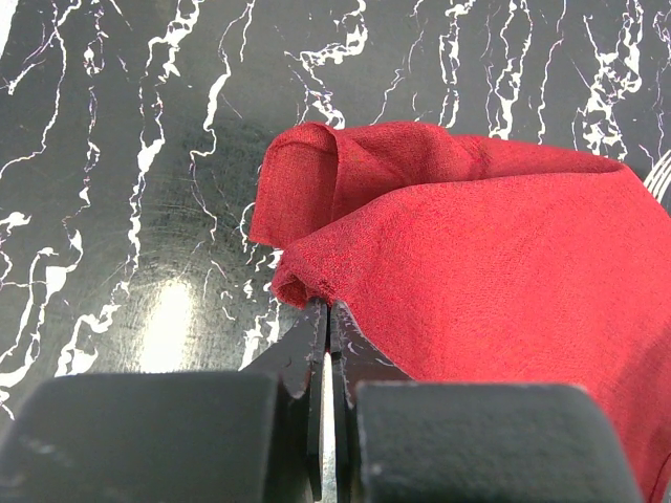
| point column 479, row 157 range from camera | 32.5 cm. |
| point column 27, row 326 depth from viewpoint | 27.9 cm. |
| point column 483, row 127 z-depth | 36.6 cm. |
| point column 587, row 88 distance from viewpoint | 39.3 cm. |
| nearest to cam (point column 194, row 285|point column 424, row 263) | Point column 424, row 263. |
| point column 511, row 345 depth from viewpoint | 28.7 cm. |
